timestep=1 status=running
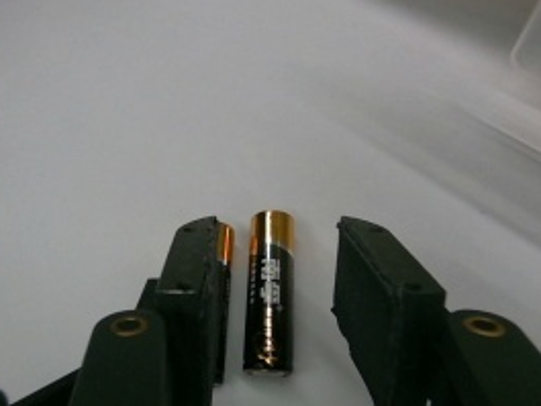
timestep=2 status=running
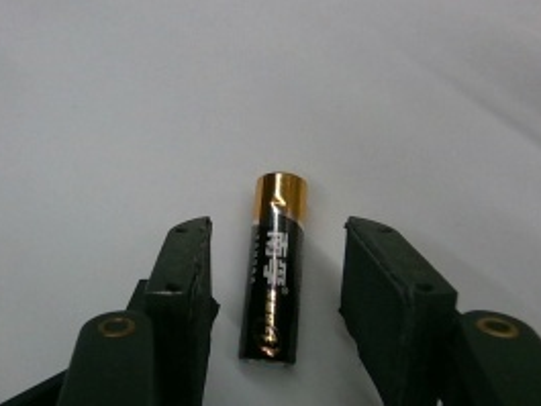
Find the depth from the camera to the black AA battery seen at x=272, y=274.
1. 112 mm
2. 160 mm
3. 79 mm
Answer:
1. 112 mm
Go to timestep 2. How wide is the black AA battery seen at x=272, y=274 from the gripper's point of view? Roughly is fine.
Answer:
13 mm.
